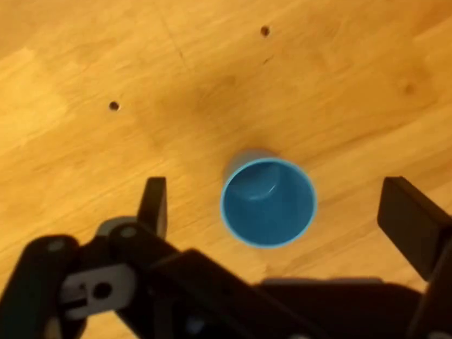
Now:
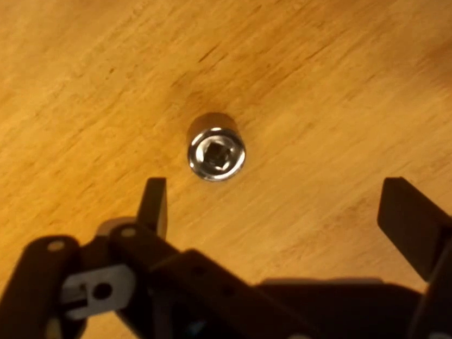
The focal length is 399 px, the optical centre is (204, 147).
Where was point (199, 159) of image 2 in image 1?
hidden
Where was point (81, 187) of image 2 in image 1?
hidden
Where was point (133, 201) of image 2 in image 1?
hidden
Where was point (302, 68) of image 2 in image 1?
[189, 227]
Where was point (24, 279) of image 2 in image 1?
on the gripper
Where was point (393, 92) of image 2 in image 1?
[231, 246]
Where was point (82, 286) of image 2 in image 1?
on the gripper
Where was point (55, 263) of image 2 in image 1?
on the gripper
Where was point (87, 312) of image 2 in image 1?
on the gripper
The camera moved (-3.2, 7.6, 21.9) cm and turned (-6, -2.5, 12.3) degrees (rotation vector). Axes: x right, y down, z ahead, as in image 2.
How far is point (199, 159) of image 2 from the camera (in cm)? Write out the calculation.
In image 1: hidden, so can't triangulate
Depth ~ 18.3 cm
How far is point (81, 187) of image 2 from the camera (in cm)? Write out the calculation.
In image 1: hidden, so can't triangulate
Depth ~ 20.9 cm
